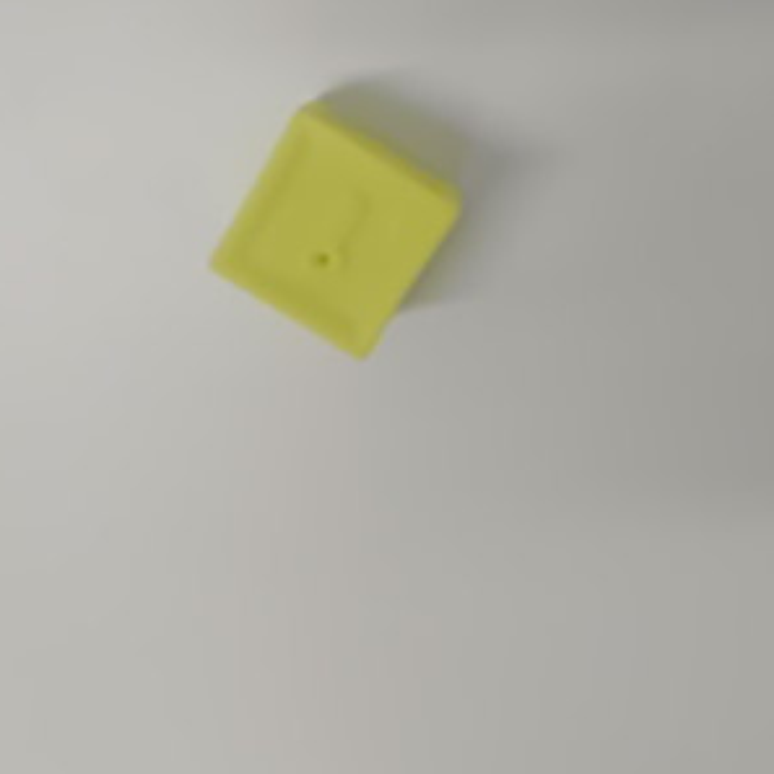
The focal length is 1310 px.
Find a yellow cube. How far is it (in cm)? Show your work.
Position in the image: (344, 222)
Edge pixels: (284, 313), (387, 148)
Size in pixels = √((387 − 284)² + (313 − 148)²) = 195 px
Real size ≈ 5.6 cm
Depth = focal length × real size ÷ size in pixels = 1310 × 5.6 ÷ 195 = 37.6 cm
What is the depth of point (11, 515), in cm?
45.1
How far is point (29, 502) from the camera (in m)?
0.450
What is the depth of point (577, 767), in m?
0.469
